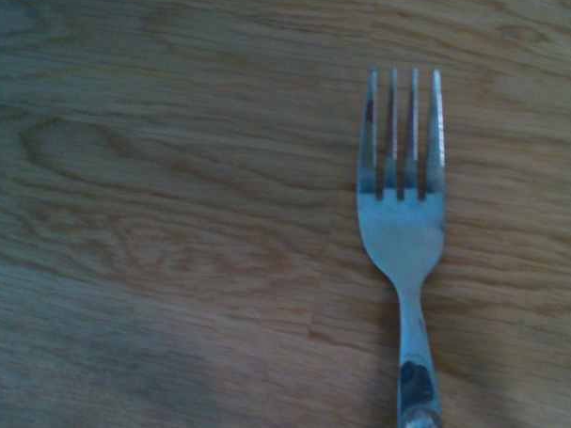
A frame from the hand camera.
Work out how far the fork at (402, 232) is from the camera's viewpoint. About 17.6 centimetres
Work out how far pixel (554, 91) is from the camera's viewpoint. About 19.4 centimetres
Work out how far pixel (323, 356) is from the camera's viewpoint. About 17.3 centimetres
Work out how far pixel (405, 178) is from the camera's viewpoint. About 18.4 centimetres
